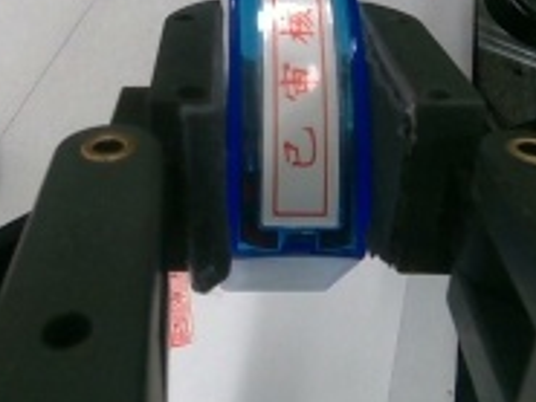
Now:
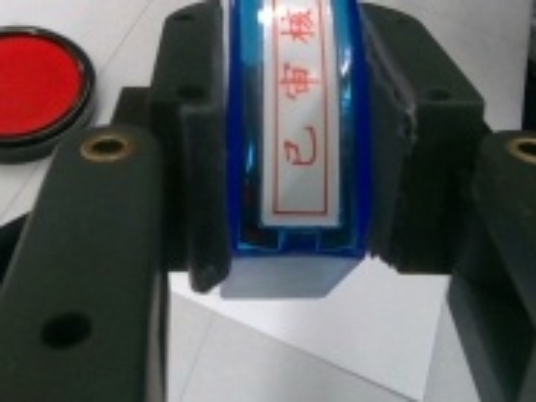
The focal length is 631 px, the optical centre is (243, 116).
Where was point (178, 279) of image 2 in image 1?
out of view
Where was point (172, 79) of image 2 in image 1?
on the gripper
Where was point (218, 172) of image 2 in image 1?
on the gripper
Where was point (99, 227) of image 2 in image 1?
on the gripper
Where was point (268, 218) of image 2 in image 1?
moved
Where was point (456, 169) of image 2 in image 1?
on the gripper
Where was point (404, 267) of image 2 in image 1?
on the gripper
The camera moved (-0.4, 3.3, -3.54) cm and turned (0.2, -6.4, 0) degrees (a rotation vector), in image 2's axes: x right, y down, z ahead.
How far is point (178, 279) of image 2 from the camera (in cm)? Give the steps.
In image 1: out of view, so can't triangulate
Depth by eye ≈ 24.1 cm
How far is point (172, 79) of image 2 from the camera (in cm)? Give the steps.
In image 1: it moves with the camera, so can't triangulate
Depth by eye ≈ 9.2 cm
